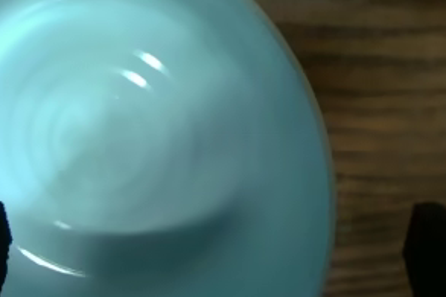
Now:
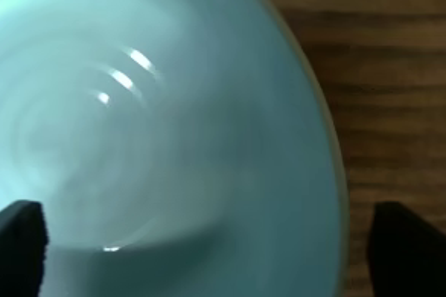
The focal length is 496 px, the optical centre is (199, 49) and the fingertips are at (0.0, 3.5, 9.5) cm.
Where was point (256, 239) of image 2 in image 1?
[258, 221]
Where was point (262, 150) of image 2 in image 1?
[264, 144]
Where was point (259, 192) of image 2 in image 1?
[261, 181]
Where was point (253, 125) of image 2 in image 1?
[254, 123]
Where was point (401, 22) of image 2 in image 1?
[386, 34]
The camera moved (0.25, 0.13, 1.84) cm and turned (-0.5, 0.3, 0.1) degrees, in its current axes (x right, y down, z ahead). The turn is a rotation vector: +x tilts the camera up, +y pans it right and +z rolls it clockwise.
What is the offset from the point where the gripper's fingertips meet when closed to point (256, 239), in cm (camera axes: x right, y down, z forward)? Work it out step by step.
Same point in image 1: (258, 221)
Lens distortion: small
Corrected for the turn = (258, 221) rotated by (0.5, -0.3, -0.1) degrees = (255, 216)
Parallax in y = 216 - 239 = -23 px
Pixels from centre = 216 - 49 = 167 px
Depth = (focal length · move down - pixels from centre · move ahead) / parallax = (496 · 0.13 - 167 · 1.84) / (-23) = (64.48 - 307.28) / (-23) = -242.8 / (-23) = 10.6 cm
Right of the camera = (x - centre x) · depth / focal length = (256 - 199) · 10.6 / 496 = 1.2 cm
Down from the camera = (y - centre y) · depth / focal length = (239 - 49) · 10.6 / 496 = 4.1 cm
Offset = (right, down, depth) - fingertips = (1.2, 4.1, 10.6) - (0.0, 3.5, 9.5) = (1.2, 0.6, 1.1) cm
Between the fingers? maybe
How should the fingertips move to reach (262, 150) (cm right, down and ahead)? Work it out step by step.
Same point in image 1: (264, 144)
Lens distortion: small, but the point shifts too little to triangulate reliably
Estimated depth ≈ 11.1 cm
Right of the camera = (x - centre x) · depth / focal length = (262 - 199) · 11.1 / 496 = 1.4 cm
Down from the camera = (y - centre y) · depth / focal length = (150 - 49) · 11.1 / 496 = 2.3 cm
Offset = (right, down, depth) - fingertips = (1.4, 2.3, 11.1) - (0.0, 3.5, 9.5) = (1.4, -1.2, 1.6) cm
Between the fingers? no
